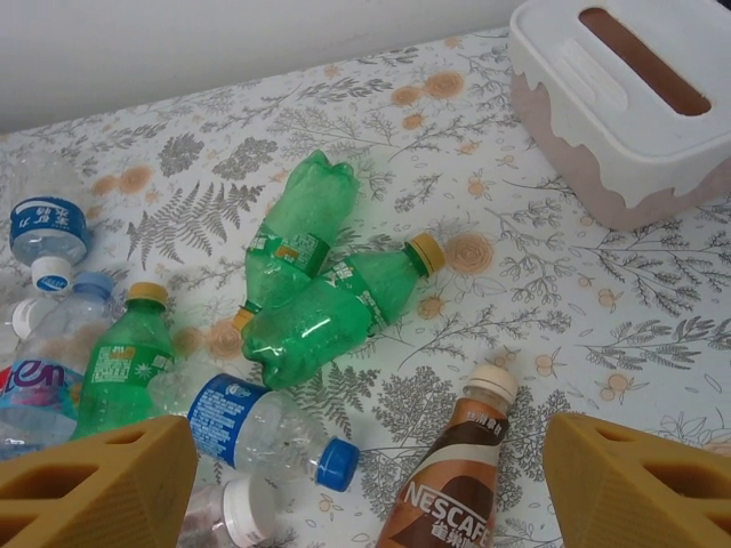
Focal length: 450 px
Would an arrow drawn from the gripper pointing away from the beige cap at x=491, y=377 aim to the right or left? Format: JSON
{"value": "left"}
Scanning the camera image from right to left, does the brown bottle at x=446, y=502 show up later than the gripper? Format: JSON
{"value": "no"}
